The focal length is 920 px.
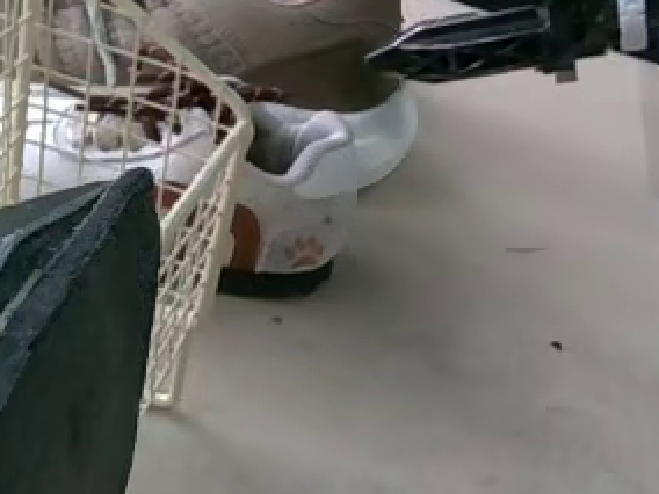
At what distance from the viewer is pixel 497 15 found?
355 millimetres

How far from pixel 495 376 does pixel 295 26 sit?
159 millimetres

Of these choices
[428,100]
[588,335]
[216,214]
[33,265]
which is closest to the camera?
[33,265]

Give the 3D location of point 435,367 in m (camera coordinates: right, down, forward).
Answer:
(0.040, 0.044, 0.348)

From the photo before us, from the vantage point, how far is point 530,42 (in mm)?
351

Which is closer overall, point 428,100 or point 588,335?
point 588,335

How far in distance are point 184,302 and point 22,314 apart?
0.22m

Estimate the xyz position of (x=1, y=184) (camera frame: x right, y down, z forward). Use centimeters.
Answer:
(-10.4, -2.0, 29.7)

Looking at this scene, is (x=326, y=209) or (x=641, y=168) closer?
(x=326, y=209)

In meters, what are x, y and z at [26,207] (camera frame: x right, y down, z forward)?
(-0.028, -0.004, 0.086)

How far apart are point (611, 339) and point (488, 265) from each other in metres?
0.06

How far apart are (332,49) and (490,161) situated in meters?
0.14

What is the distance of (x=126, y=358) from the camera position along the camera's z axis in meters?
0.09

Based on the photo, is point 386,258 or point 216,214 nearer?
point 216,214

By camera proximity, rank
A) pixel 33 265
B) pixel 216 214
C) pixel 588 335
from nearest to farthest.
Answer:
pixel 33 265 < pixel 216 214 < pixel 588 335

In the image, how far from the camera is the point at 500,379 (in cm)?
35.1

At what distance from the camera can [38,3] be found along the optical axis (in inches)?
9.92

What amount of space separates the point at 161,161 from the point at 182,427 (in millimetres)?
91

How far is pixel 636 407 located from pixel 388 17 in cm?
18.4

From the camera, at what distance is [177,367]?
306 mm

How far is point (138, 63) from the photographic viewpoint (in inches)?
13.42

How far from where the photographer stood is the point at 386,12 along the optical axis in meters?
0.38

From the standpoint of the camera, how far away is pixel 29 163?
336 mm
